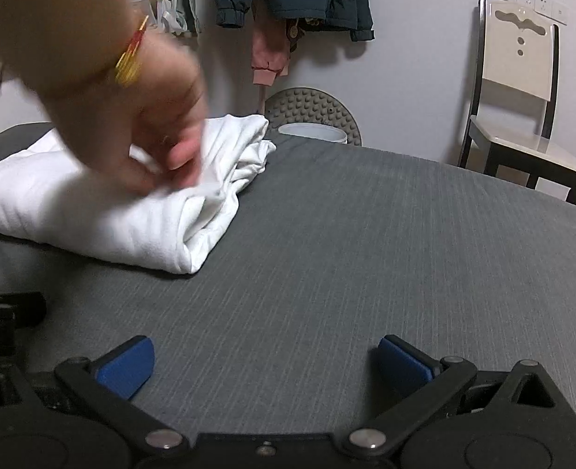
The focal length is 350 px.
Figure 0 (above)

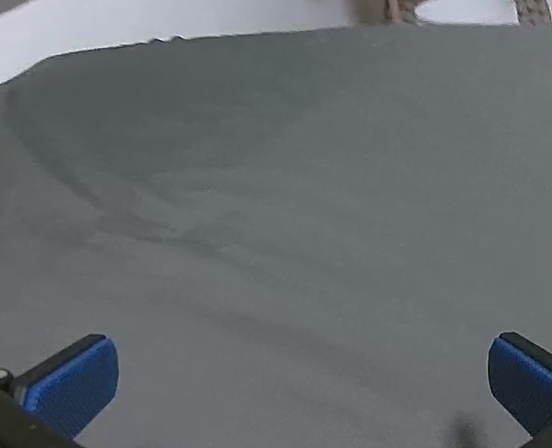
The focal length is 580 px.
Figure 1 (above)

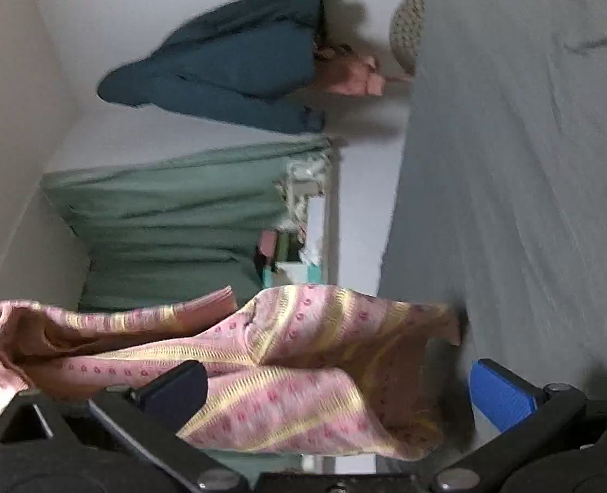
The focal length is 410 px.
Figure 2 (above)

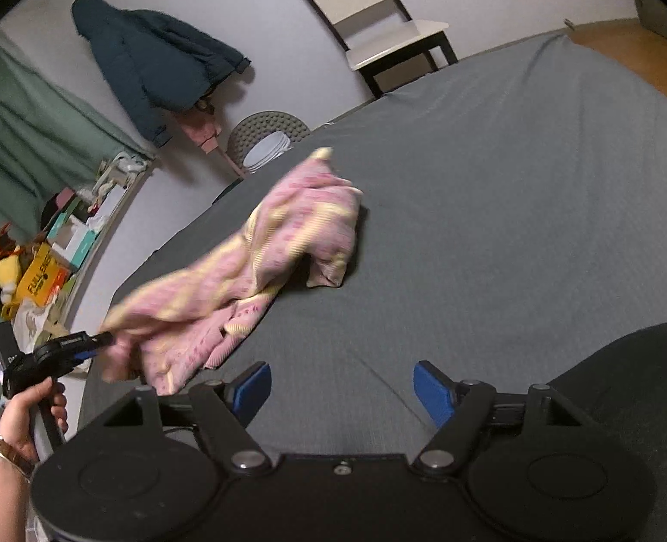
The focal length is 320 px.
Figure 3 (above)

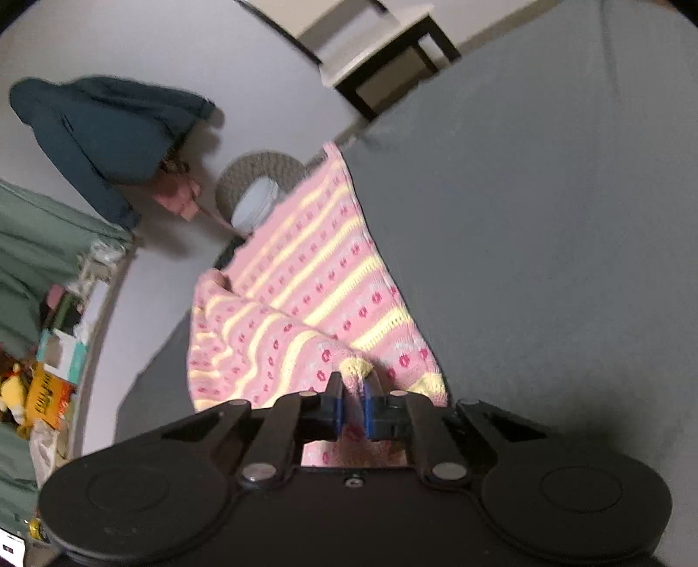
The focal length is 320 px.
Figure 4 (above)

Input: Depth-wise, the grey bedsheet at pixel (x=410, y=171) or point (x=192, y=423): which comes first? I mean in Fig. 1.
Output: point (x=192, y=423)
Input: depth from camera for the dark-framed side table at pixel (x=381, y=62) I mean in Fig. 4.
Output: 76.0 cm from the camera.
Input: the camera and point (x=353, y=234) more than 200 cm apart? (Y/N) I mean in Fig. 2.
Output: N
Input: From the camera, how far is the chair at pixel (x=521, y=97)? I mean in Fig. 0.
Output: Depth: 106.4 cm.
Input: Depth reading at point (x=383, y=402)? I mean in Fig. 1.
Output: I'd estimate 19.0 cm.
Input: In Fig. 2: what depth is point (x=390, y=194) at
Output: About 141.8 cm from the camera.
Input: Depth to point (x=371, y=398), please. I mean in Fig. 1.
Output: Depth: 19.3 cm.
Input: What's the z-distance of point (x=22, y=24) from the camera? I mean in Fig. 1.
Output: The camera is 86.2 cm from point (x=22, y=24).
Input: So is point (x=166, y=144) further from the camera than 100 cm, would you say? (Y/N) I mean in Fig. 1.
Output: N
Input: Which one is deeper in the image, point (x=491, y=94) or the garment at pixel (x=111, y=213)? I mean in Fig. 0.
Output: Point (x=491, y=94).
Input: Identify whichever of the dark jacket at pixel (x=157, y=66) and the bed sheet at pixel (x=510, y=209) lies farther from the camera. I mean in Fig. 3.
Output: The dark jacket, I'd say.
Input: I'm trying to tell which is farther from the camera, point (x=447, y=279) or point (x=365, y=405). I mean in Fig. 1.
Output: Point (x=447, y=279) is further away.
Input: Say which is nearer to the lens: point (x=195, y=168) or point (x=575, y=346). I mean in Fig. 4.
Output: Point (x=575, y=346) is nearer.
